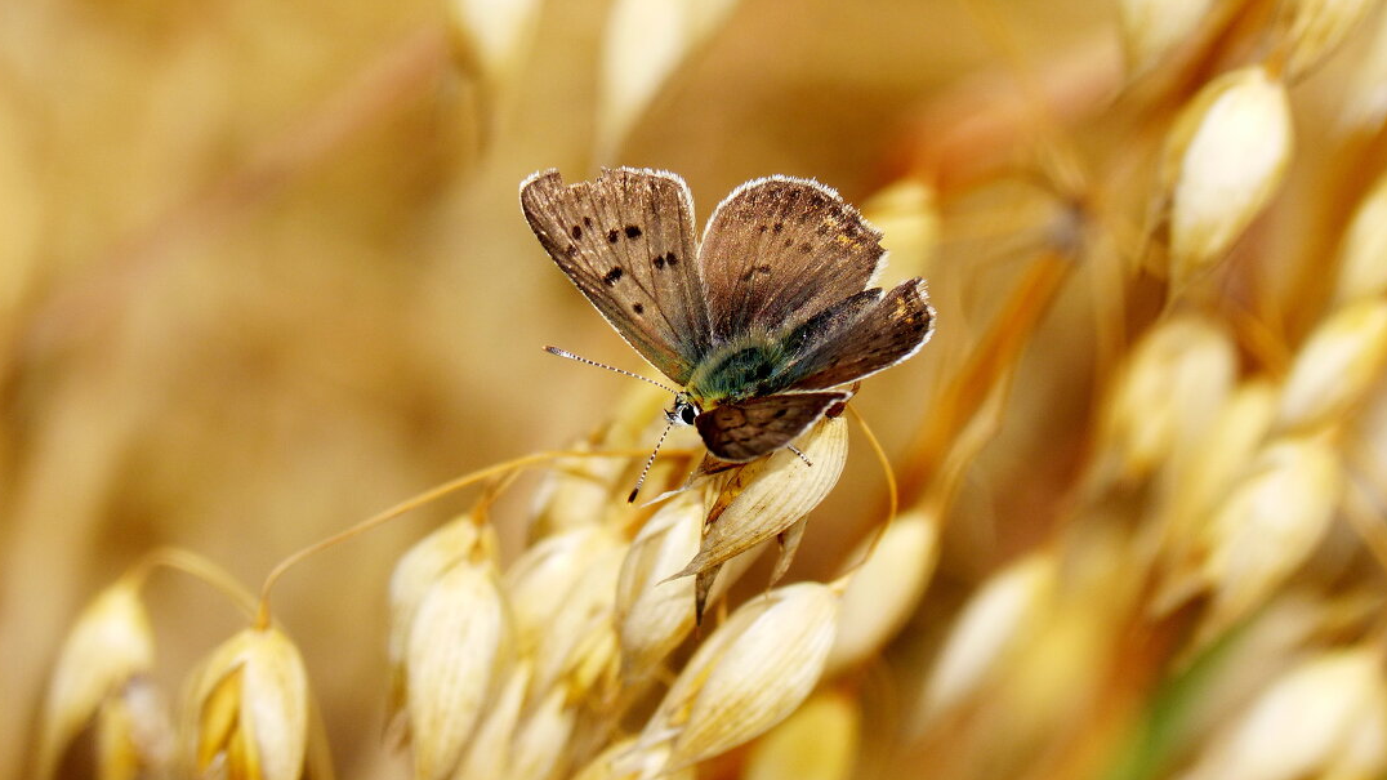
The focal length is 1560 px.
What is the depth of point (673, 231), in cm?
9.5
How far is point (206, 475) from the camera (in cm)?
14.8
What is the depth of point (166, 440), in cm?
14.8
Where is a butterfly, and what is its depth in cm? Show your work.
Position in the image: (735, 294)
Endpoints: (521, 201), (899, 362)
Apparent size = sqrt((899 - 521)**2 + (362 - 201)**2) = 411 px
Actual size ~ 2.5 cm
Depth = focal length * actual size / apparent size = 1560 * 2.5 / 411 = 9.5 cm
